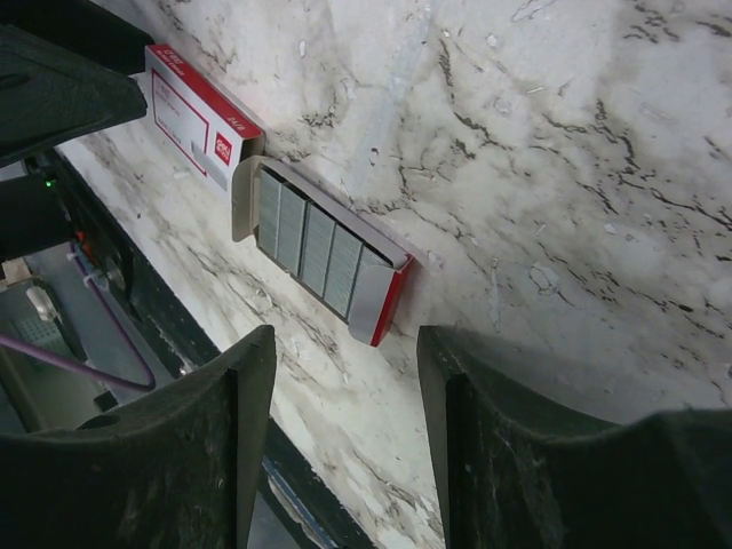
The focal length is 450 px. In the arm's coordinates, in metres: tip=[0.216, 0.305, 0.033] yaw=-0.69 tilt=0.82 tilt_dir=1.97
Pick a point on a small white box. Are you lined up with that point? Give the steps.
Small white box: at (212, 132)
Spot straight below the gripper: (369, 317)
Gap right in the image ≈ -0.078 m
Gap up in the image ≈ 0.051 m
Image right, in the arm's axes = (cos(yaw), sin(yaw)) = (cos(-0.69), sin(-0.69)) = (0.771, -0.637)
Image up, in the arm's axes = (-sin(yaw), cos(yaw)) = (0.637, 0.771)
Move = gap right * image right + gap up * image up = -0.078 * (0.771, -0.637) + 0.051 * (0.637, 0.771) = (-0.028, 0.089) m
New position = tip + move = (0.216, 0.305) + (-0.028, 0.089) = (0.188, 0.394) m
Distance to move = sqrt((-0.028)^2 + 0.089^2) = 0.093 m
Lined up (within 0.02 m)? 0.093 >= 0.02, so no
